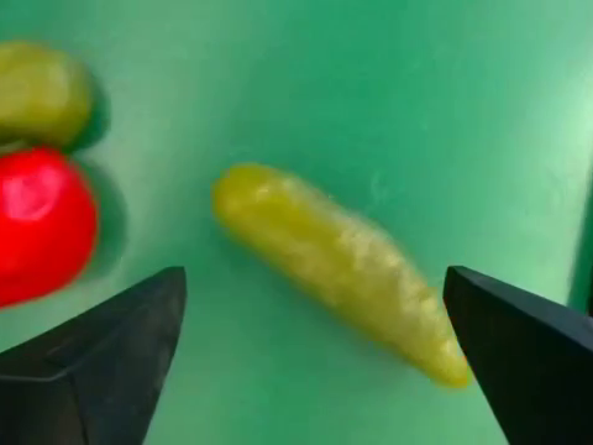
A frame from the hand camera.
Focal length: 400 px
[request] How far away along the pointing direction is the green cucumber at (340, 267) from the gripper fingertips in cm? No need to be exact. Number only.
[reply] 7
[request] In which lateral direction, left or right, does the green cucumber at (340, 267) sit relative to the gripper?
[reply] right
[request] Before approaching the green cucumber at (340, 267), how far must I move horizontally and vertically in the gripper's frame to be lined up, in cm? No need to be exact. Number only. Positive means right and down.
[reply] 1, 3
